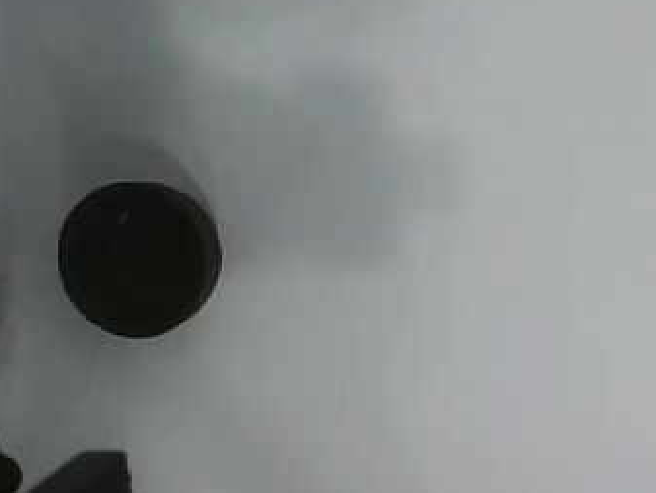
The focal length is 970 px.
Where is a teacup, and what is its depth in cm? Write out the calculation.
Location: (141, 262)
Opposite edges: (59, 260), (220, 260)
Span in pixels = 220 - 59 = 161 px
Actual span ≈ 5.0 cm
Distance = focal length × actual span / span in pixels = 970 × 5.0 / 161 = 30.1 cm
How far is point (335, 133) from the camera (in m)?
0.320
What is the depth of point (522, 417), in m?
0.322
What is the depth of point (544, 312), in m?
0.317
